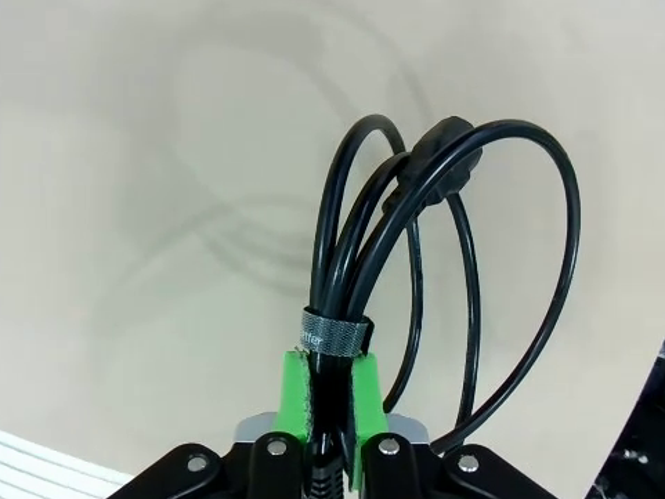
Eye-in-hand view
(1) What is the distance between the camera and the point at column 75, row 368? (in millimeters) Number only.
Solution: 297
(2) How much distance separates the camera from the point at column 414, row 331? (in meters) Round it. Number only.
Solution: 0.29
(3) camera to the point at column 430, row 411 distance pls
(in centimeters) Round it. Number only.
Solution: 34
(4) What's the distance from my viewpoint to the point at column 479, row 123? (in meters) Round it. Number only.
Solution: 0.30
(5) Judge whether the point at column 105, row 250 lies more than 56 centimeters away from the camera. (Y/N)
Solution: N
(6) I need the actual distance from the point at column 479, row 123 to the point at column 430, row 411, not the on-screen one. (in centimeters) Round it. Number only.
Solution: 20
